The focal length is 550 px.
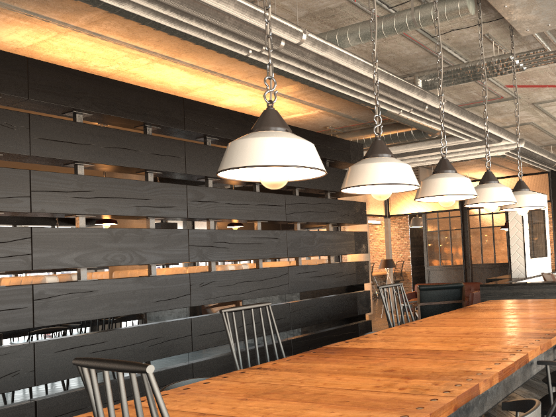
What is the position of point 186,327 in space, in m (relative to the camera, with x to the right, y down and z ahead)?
(-0.74, 1.03, 5.14)

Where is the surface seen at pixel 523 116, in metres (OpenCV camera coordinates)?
(3.33, -1.31, 7.16)

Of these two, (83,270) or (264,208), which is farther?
(264,208)

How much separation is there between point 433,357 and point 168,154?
342 centimetres

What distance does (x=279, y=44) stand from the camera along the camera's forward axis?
3.93m

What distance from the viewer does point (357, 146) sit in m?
7.23

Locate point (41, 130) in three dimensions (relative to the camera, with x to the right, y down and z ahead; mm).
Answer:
(-1541, -530, 4486)

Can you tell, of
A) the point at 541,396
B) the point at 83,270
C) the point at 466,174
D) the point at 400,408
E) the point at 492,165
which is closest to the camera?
the point at 400,408

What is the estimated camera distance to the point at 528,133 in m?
8.18

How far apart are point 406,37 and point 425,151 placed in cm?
332

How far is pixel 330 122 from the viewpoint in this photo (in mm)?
7641

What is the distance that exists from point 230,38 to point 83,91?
1390 millimetres

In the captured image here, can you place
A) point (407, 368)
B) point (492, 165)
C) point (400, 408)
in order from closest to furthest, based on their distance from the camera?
1. point (400, 408)
2. point (407, 368)
3. point (492, 165)

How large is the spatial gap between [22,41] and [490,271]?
31.3 feet

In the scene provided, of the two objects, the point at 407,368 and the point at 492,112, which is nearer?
the point at 407,368

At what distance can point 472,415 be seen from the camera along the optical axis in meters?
1.85

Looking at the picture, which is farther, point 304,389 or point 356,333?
point 356,333

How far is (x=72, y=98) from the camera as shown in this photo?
15.3 ft

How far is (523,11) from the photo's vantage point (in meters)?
3.48

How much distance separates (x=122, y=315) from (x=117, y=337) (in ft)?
0.56

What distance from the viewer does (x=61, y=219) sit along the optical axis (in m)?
10.8

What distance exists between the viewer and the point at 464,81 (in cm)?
506

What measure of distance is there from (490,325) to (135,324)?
2.91 meters
